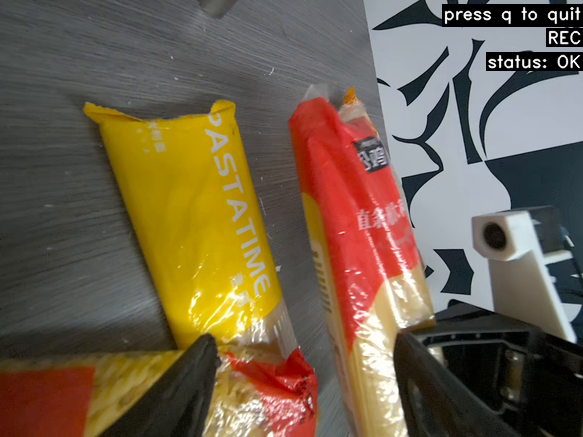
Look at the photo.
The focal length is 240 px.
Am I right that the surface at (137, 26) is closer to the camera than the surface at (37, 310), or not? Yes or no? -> no
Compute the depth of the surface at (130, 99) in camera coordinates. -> 6.0 inches
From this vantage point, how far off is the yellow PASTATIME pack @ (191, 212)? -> 6.1 inches
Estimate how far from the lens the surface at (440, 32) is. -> 18.7 inches
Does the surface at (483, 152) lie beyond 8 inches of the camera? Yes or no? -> yes
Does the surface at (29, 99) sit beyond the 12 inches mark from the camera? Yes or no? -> no
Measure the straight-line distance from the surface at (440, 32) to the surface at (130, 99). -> 23.3 inches
